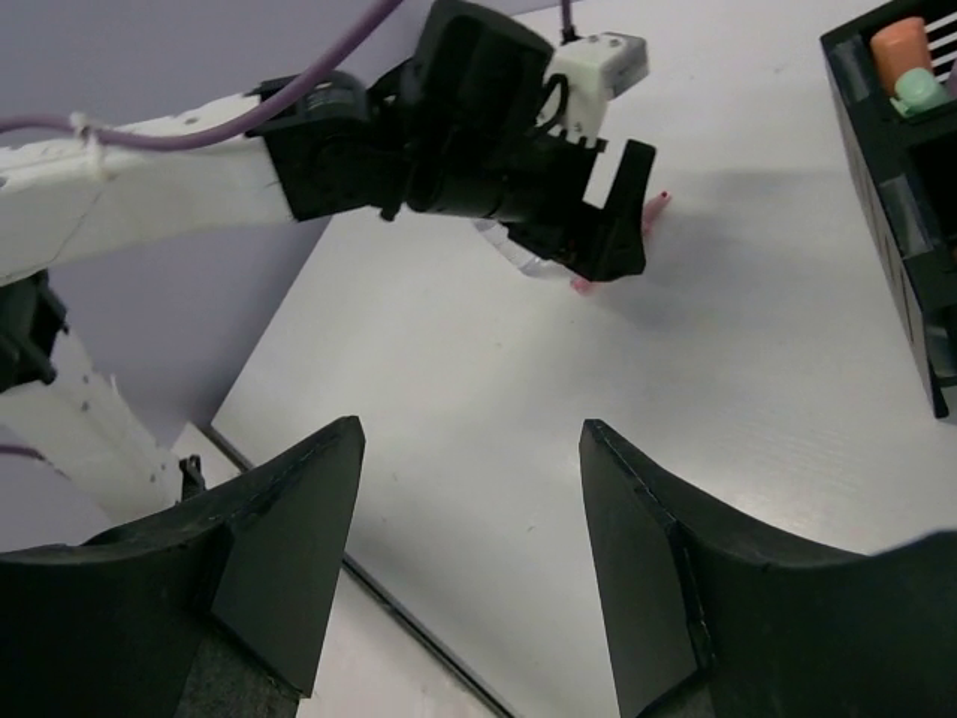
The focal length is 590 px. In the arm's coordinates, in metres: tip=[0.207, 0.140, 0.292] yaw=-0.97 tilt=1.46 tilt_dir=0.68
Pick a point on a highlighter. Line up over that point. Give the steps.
Highlighter: pixel (899, 48)
Spot straight below the gripper: (762, 597)
Gap right in the image ~ 0.155 m
Gap up in the image ~ 0.233 m
Image right, in the arm's axes = (cos(yaw), sin(yaw)) = (cos(-0.97), sin(-0.97)) = (0.565, -0.825)
Image up, in the arm's axes = (-sin(yaw), cos(yaw)) = (0.825, 0.565)
Move = gap right * image right + gap up * image up = 0.155 * (0.565, -0.825) + 0.233 * (0.825, 0.565) = (0.280, 0.004) m
Goal = tip + move = (0.207, 0.140) + (0.280, 0.004) = (0.487, 0.144) m
Distance to move = sqrt(0.280**2 + 0.004**2) = 0.280 m
Lined up before moving (within 0.02 m)? 0.280 >= 0.02, so no
